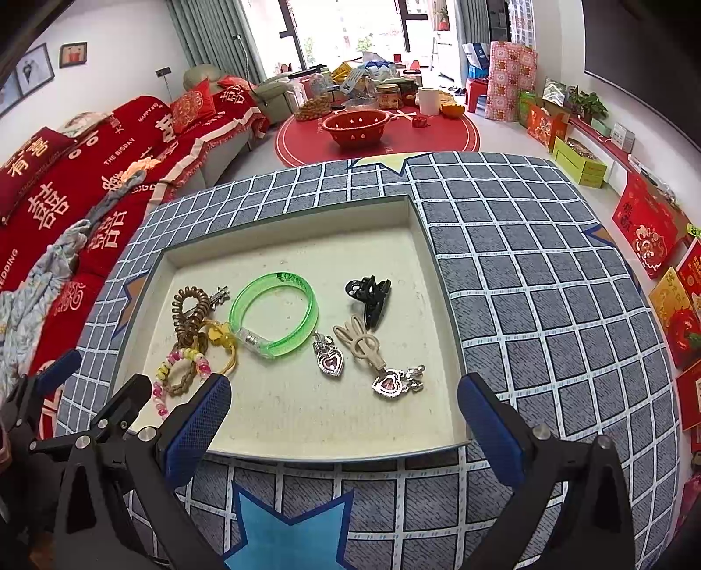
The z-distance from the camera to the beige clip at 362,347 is 0.182 meters.
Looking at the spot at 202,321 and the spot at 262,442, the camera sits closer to the spot at 262,442.
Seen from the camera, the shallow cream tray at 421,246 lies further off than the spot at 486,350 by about 0.048 meters.
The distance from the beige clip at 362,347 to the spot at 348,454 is 0.073 meters.
